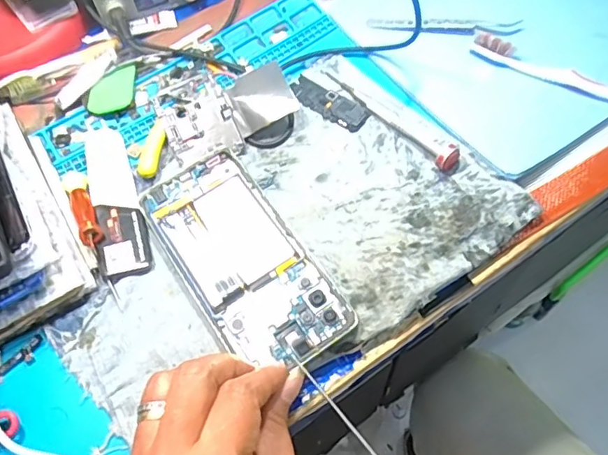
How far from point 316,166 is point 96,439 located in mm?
218

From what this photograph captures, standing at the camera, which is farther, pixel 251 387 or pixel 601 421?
pixel 601 421

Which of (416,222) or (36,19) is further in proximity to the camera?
(36,19)

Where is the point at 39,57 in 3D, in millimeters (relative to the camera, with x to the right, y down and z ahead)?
(-211, -136, 436)

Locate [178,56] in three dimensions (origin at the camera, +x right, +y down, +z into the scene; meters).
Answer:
(-0.100, -0.137, 0.435)

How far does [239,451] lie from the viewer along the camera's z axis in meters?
0.244

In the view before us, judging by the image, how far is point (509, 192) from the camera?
1.167 feet

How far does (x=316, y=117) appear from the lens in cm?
40.1

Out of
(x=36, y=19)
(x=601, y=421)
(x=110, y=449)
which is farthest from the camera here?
(x=601, y=421)

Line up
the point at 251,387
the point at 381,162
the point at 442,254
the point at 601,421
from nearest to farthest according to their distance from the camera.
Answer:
1. the point at 251,387
2. the point at 442,254
3. the point at 381,162
4. the point at 601,421

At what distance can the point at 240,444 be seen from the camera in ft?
0.807

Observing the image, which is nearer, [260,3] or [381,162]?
[381,162]

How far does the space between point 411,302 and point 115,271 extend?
0.188 metres

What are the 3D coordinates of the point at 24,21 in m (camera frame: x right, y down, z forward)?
(-0.223, -0.165, 0.435)

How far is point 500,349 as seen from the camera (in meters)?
1.595

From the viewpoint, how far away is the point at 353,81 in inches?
16.20

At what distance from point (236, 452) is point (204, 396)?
0.103 feet

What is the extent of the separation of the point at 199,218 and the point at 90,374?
114 mm

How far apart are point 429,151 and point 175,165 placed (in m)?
0.178

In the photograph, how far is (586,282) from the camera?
52.71 inches

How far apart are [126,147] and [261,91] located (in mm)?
107

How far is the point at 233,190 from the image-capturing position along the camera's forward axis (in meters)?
0.365

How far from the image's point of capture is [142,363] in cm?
32.2
